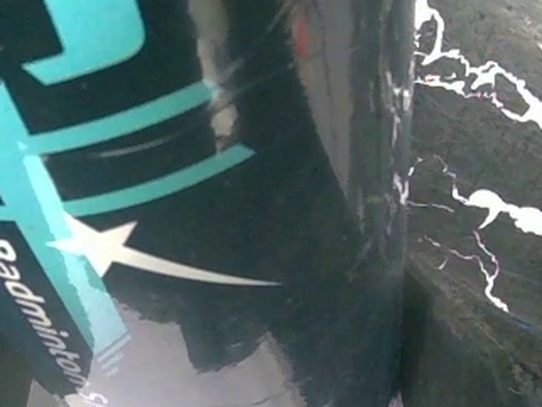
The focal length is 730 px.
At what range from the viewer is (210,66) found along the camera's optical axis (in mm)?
75

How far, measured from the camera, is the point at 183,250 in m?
0.087

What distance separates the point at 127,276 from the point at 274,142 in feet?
0.079

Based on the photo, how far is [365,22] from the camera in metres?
0.084

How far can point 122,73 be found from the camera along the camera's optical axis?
72mm

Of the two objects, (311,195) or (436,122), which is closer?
(311,195)

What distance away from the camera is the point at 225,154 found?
8.2 centimetres

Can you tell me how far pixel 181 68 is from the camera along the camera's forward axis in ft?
0.241

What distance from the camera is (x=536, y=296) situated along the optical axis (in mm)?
258

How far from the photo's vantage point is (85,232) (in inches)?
3.29

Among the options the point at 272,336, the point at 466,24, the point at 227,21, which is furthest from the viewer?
the point at 466,24

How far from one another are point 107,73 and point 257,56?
16mm

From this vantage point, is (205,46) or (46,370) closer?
(205,46)

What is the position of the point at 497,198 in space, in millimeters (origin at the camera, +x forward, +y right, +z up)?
(248, 75, 2)

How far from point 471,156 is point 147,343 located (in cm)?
17.3

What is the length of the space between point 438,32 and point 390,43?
5.99 inches

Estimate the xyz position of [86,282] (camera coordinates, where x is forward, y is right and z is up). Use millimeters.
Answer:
(89, -23, -10)

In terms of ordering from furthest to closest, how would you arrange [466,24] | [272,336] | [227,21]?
[466,24], [272,336], [227,21]

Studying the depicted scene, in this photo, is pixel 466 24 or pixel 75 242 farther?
pixel 466 24

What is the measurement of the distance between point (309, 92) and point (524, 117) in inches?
6.82

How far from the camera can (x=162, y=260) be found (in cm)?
8.8

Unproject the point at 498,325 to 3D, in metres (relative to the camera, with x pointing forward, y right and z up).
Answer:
(0.103, 0.031, -0.017)
